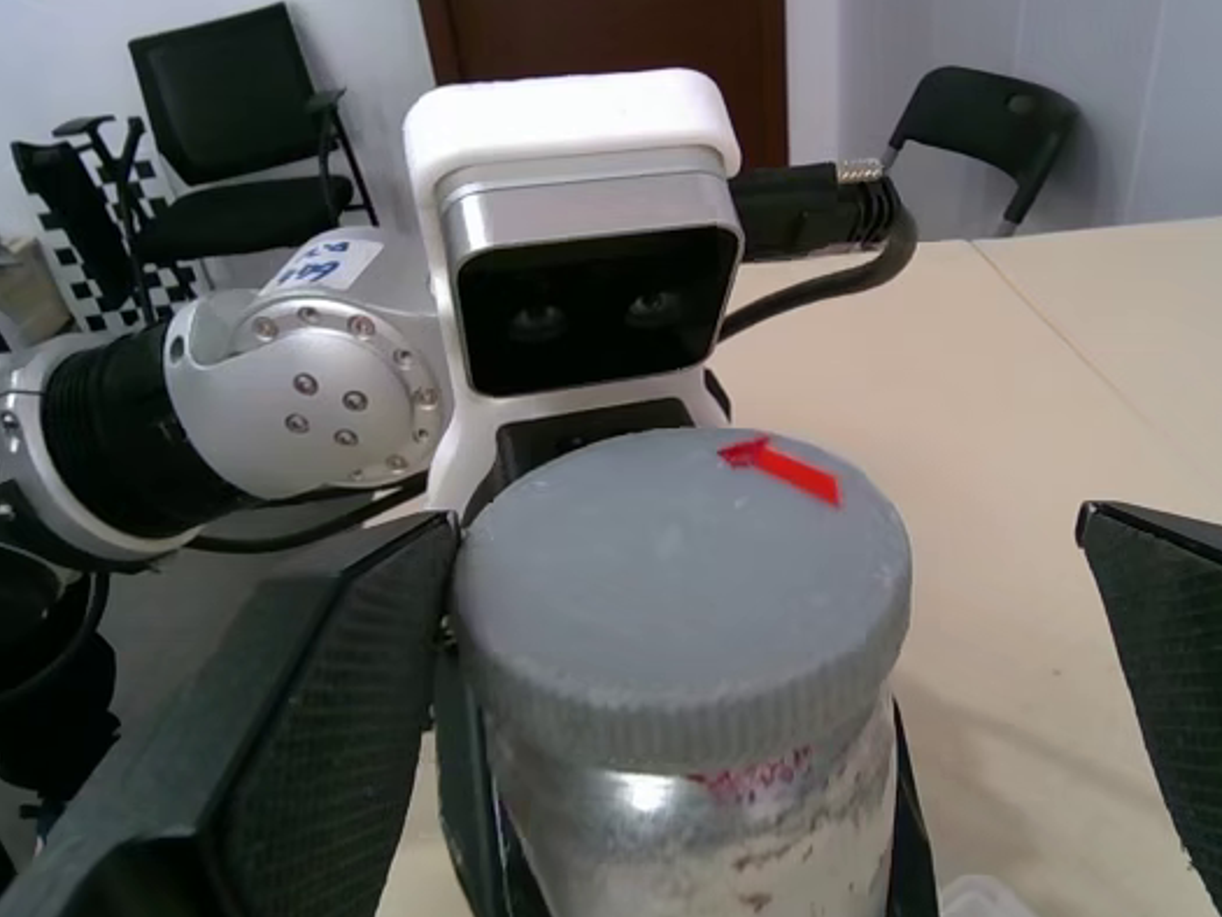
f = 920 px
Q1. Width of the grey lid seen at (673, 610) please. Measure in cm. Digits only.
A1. 4.5

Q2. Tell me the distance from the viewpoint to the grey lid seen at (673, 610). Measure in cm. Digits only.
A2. 8.7

